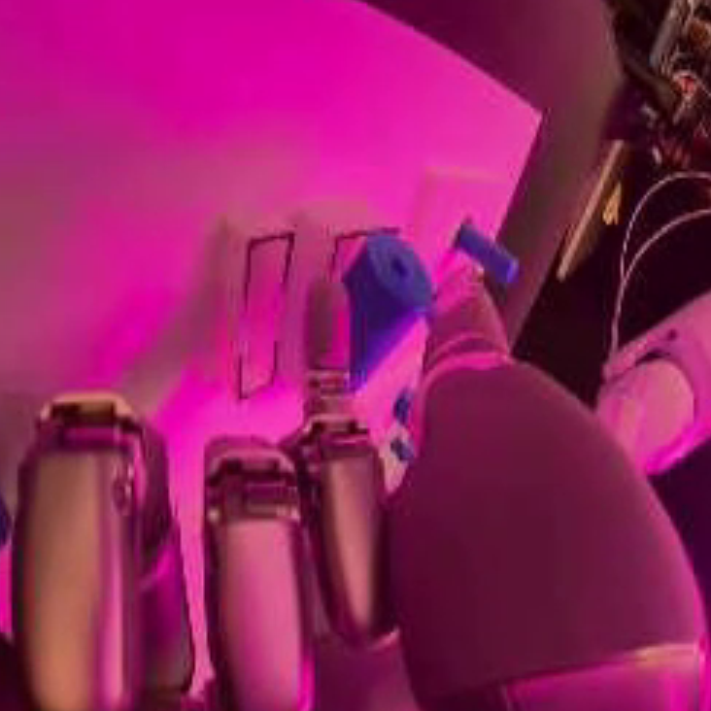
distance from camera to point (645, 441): 28.7cm
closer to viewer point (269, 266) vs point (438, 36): point (269, 266)
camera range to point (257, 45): 10.2cm
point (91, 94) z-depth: 7.6cm
